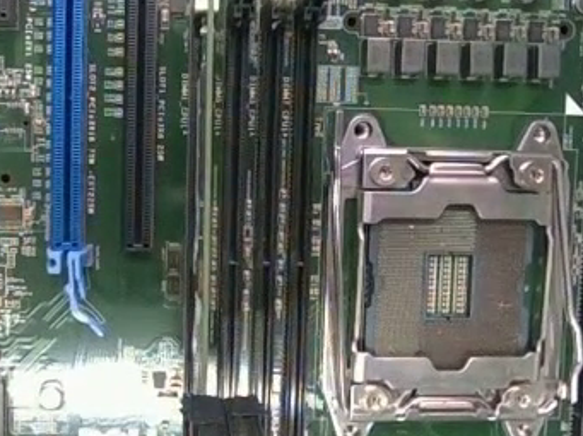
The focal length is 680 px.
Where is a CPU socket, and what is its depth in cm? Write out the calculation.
Location: (448, 308)
Endpoints: (450, 420), (456, 152)
Span in the image = sqrt((456 - 450)^2 + (420 - 152)^2) = 268 px
Physical span: about 8.3 cm
Depth = focal length * physical span / span in the image = 680 * 8.3 / 268 = 21.1 cm
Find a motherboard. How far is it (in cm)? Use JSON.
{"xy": [77, 111], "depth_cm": 19.7}
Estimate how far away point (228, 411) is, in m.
0.143
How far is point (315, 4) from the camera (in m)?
0.188
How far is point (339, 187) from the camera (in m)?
0.205
